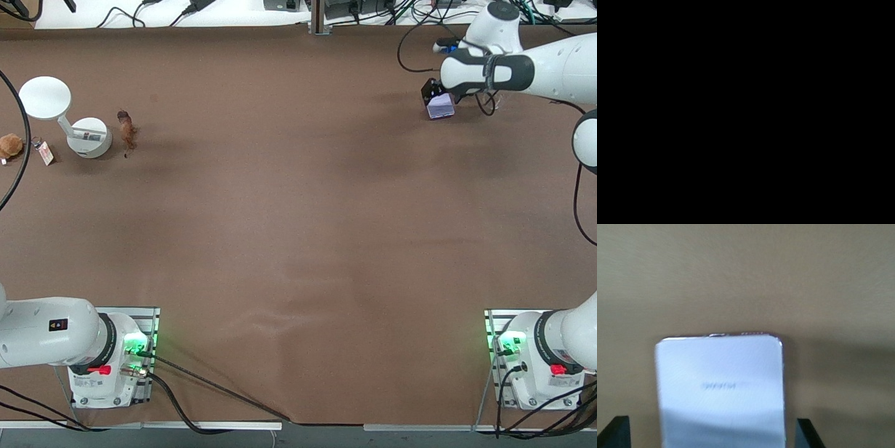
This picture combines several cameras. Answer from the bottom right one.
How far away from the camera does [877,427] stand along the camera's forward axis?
18.1 centimetres

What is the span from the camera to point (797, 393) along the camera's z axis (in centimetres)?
18.1

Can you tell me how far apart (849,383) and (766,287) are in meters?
0.08

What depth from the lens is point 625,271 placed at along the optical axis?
173mm

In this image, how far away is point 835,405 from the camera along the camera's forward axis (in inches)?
7.12

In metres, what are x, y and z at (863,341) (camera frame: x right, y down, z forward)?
(0.072, 0.003, 0.175)

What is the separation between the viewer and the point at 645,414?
0.610 ft

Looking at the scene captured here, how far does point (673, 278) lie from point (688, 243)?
23 mm

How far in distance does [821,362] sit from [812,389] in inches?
0.71

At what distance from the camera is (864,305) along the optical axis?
172 millimetres

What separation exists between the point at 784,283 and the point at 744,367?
57 millimetres

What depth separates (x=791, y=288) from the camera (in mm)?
172

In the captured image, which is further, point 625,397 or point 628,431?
point 625,397

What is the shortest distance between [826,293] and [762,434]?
0.306ft

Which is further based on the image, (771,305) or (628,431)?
(771,305)

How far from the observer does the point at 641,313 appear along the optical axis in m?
0.18

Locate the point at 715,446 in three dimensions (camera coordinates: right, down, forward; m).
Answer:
(-0.019, 0.067, 0.172)

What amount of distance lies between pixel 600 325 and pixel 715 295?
78mm

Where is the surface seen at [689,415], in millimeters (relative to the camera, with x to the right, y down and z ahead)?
(-34, 48, 170)

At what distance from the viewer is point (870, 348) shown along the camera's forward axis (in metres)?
0.17

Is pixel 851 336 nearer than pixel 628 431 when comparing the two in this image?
No
